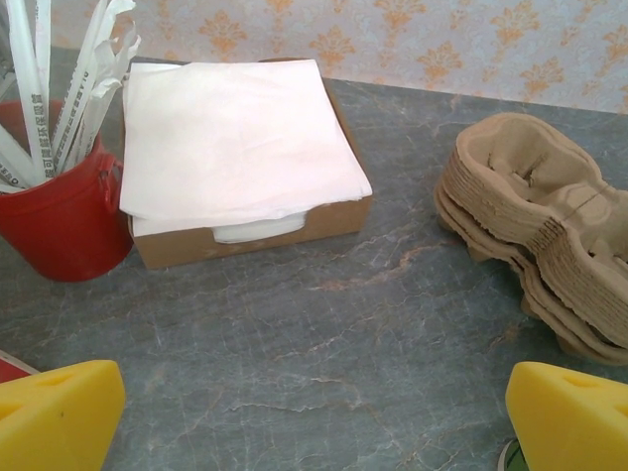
Between the surface at column 544, row 330 and the surface at column 169, row 166, what's the distance?
(a) 365 mm
(b) 667 mm
Answer: a
Taking 200 mm as the threshold, is the surface at column 153, row 26 beyond it from the camera?
(a) Yes
(b) No
Answer: a
What's the spatial distance between the surface at column 140, row 107 and the surface at column 601, row 311?
(a) 416 mm
(b) 202 mm
(c) 858 mm
Answer: a
Please determine how far apart the surface at column 138, row 100 and the surface at column 153, row 26 are.
(a) 184 mm
(b) 121 mm
Answer: a
How far is the surface at column 333, row 92 from me, looking through this camera?
(a) 510 mm
(b) 1571 mm
(c) 895 mm
Answer: a
